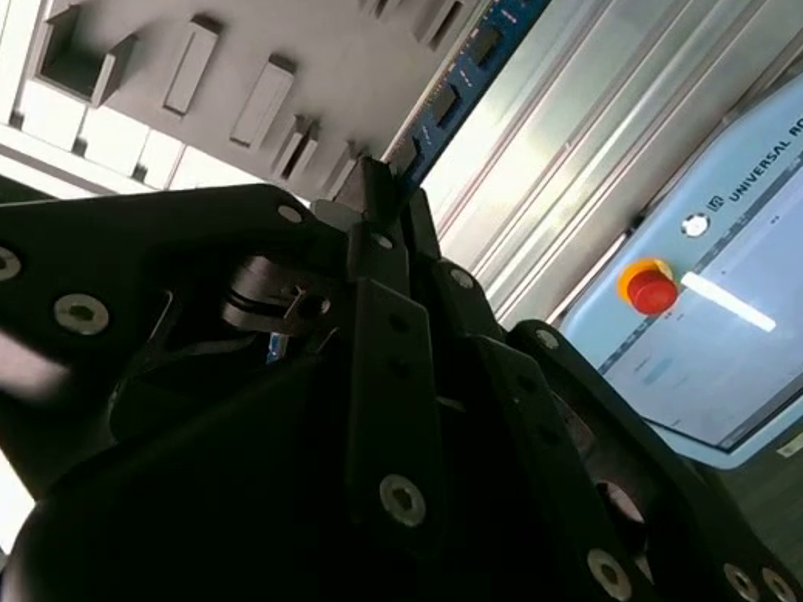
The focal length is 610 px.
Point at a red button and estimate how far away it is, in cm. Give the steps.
Pixel: (653, 294)
Opposite edges: (634, 276), (668, 310)
Apparent span = √((668 − 634)² + (310 − 276)²) = 48 px
True span ≈ 3.1 cm
Distance from the camera = focal length × true span / apparent span = 610 × 3.1 / 48 = 39.4 cm
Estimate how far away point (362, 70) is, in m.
0.357
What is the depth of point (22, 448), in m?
0.068
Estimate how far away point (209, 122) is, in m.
0.371
